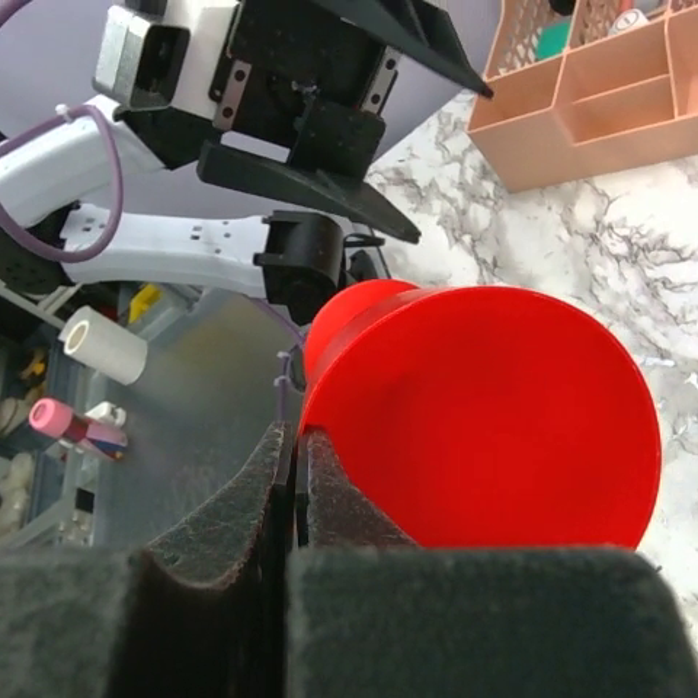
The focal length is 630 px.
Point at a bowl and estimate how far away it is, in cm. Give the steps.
Position in the image: (483, 422)
Edges: (305, 409), (658, 423)
Span in pixels = sqrt((658 - 305)**2 + (423 - 409)**2) = 353 px
True span ~ 8.3 cm
Distance = focal length * true span / span in pixels = 630 * 8.3 / 353 = 14.8 cm
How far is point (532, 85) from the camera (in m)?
0.563
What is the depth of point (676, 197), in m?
0.499
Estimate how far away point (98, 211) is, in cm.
59.1
